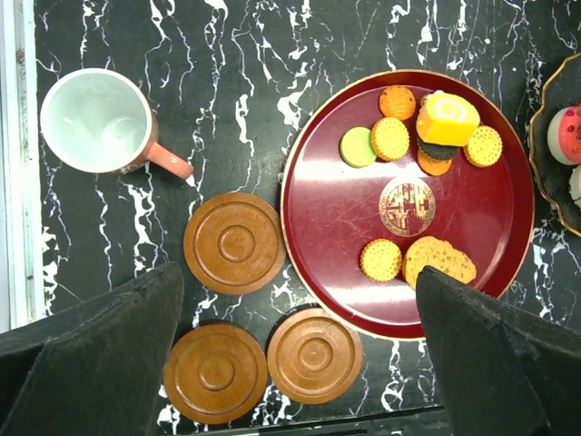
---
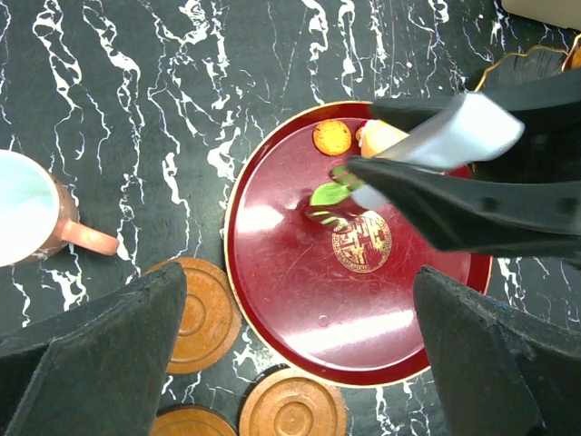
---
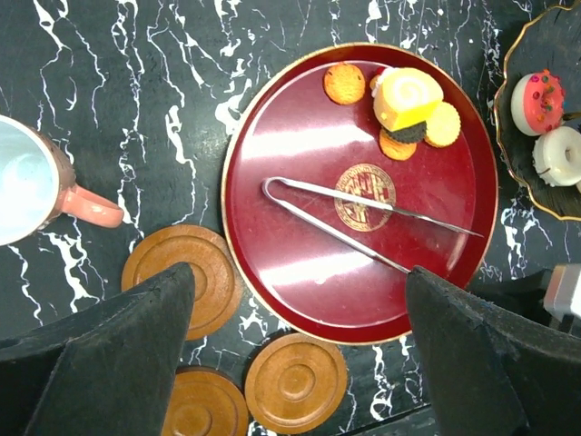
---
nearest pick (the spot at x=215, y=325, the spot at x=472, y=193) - The spot at x=215, y=325
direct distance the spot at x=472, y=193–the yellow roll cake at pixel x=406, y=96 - 6.1 in
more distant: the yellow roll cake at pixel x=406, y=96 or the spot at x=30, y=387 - The yellow roll cake at pixel x=406, y=96
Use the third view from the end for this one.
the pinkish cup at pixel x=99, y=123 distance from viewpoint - 15.0 in
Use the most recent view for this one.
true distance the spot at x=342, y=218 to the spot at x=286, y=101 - 5.1 in
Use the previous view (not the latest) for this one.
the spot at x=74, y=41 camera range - 15.6 in
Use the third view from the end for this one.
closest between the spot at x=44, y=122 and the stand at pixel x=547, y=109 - The spot at x=44, y=122
